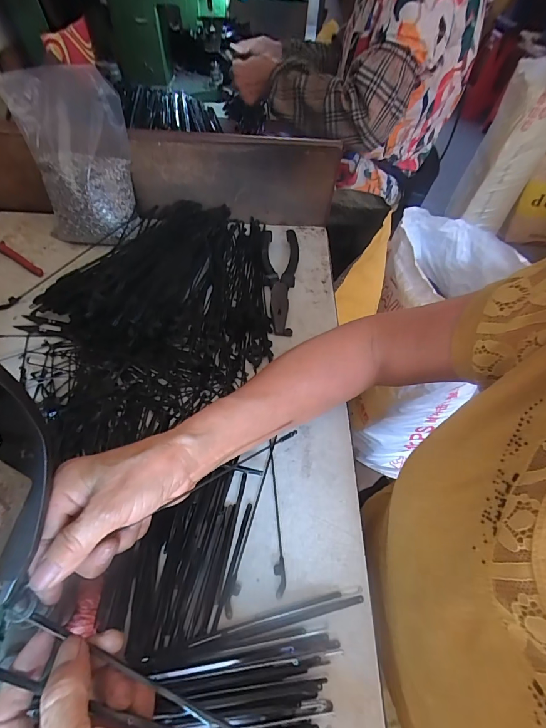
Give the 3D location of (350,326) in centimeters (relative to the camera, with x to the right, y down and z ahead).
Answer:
(7.3, -3.5, 33.3)

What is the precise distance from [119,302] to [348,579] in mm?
348

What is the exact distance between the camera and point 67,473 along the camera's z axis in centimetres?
22.3

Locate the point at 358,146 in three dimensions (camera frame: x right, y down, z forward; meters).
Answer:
(0.163, -0.414, 0.676)

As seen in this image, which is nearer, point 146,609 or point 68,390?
point 146,609

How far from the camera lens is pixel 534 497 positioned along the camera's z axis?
0.581 feet

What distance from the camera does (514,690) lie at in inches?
6.59

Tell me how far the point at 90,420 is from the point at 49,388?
64 millimetres

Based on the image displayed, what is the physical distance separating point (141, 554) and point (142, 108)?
0.825 m

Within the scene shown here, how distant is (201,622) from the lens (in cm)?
25.7

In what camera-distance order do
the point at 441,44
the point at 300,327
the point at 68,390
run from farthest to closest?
1. the point at 441,44
2. the point at 300,327
3. the point at 68,390

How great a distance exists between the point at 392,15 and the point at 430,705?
33.71 inches

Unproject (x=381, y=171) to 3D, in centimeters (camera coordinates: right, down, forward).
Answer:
(24.6, -43.9, 80.9)

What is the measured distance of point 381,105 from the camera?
2.030 ft

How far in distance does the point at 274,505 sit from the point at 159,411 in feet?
0.476

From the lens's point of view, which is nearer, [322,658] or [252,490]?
[322,658]

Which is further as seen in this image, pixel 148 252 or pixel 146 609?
pixel 148 252

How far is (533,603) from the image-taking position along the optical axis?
165 mm

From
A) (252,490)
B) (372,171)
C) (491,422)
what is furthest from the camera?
(372,171)

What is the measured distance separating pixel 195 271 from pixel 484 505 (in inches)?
15.48

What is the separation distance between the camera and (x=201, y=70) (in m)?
0.935

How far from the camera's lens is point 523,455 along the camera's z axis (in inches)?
7.62

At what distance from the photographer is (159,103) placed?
0.775m
